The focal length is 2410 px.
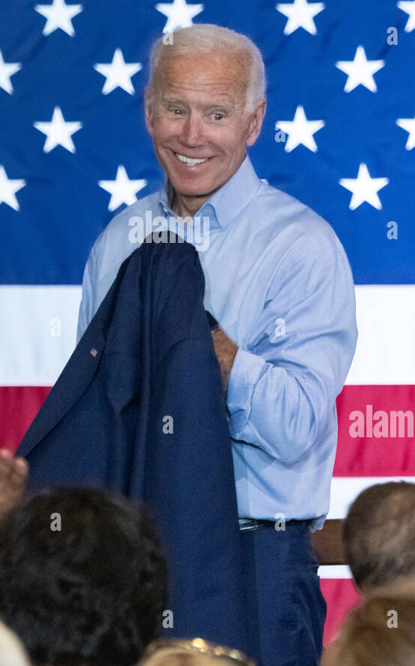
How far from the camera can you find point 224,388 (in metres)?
4.26

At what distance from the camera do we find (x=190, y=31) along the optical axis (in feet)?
16.6

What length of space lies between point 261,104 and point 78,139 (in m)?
1.09

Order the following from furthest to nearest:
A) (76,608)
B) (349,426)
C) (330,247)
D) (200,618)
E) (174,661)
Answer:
1. (349,426)
2. (330,247)
3. (200,618)
4. (76,608)
5. (174,661)

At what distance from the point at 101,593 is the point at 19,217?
3399 mm

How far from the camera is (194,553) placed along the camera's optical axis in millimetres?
3759

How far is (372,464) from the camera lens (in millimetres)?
5964

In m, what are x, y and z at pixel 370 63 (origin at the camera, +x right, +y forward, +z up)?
(0.41, 6.03, 0.68)

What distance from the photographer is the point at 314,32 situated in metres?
6.06

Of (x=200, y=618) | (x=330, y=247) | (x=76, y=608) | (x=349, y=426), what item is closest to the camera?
(x=76, y=608)

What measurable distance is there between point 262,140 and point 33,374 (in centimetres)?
83

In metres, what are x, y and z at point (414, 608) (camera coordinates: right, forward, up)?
(0.23, 2.65, -0.30)

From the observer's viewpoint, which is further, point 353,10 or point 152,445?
point 353,10

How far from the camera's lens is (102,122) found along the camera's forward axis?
6.14 metres

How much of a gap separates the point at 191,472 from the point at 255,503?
0.77 metres

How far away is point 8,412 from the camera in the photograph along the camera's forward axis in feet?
20.1

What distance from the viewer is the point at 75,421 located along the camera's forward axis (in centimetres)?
395

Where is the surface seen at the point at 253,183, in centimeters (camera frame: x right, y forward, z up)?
(10, 520, 32)

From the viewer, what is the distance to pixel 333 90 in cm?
603

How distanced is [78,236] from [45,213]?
0.10m

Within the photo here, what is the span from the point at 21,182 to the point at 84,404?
2.24 meters

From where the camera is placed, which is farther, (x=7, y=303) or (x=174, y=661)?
(x=7, y=303)
